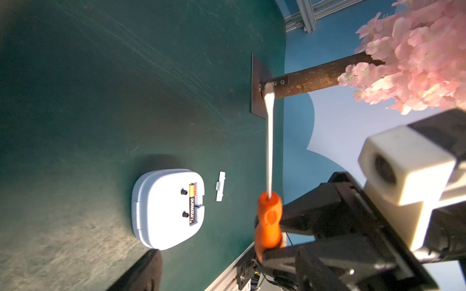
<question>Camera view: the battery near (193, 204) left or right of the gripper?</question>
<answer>left</answer>
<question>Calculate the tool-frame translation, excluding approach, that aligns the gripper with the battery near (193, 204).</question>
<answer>left 0.051 m and down 0.068 m</answer>
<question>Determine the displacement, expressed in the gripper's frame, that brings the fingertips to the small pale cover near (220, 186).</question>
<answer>left 0.020 m, down 0.111 m and forward 0.205 m</answer>
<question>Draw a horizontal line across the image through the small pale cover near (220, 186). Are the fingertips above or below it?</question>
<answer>below</answer>
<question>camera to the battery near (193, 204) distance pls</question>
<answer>0.224 m</answer>
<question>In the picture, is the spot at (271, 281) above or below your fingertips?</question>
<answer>below</answer>
